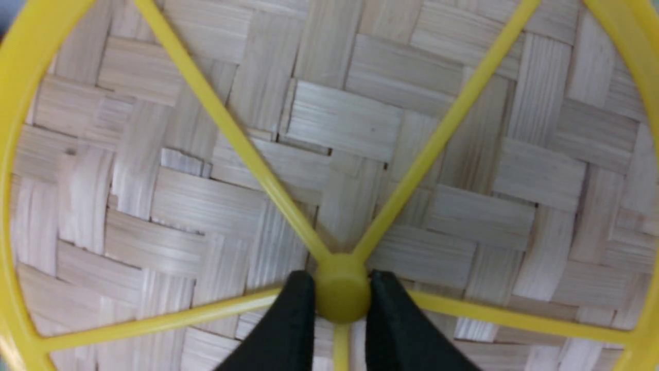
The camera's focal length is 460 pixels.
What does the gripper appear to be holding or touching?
Its dark fingers are around the rounded center of a yellow, wheel-like object with spokes.
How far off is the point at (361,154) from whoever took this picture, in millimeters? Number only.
128
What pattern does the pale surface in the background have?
It has a woven, basket-like pattern made of flat, light strips.
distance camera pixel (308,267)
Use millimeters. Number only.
127
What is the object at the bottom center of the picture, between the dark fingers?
A round yellow knob or hub
